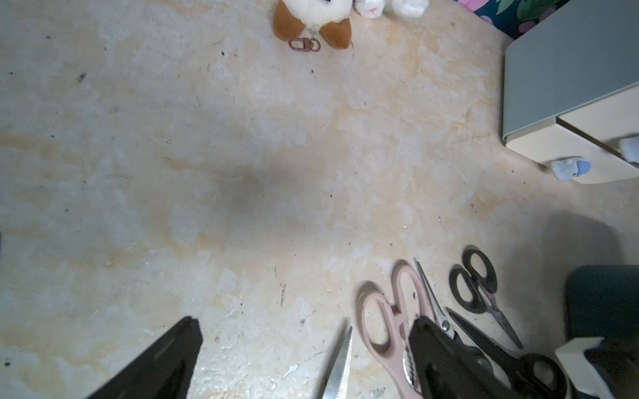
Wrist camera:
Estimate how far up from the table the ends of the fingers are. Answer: 9.1 cm
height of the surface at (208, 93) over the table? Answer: 0.0 cm
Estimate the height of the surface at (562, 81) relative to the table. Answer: 6.4 cm
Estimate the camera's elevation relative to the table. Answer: 18.8 cm
